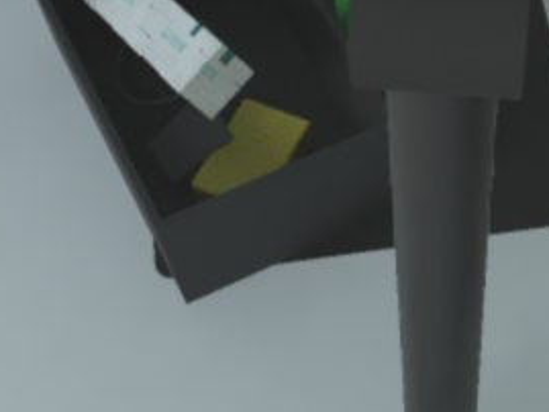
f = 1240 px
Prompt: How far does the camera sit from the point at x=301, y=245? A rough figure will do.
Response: Maybe 41 inches.

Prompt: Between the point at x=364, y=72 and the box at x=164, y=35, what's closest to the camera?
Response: Closer: the point at x=364, y=72

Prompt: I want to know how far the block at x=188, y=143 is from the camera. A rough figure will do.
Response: That's 41 inches.

